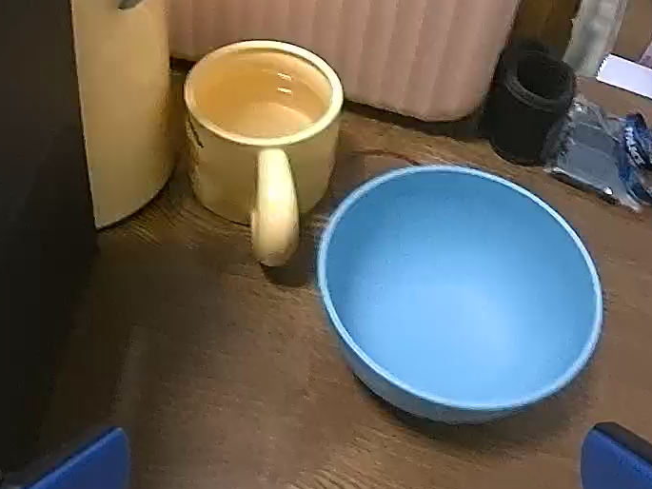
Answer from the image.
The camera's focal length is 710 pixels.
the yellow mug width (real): 0.090 m.
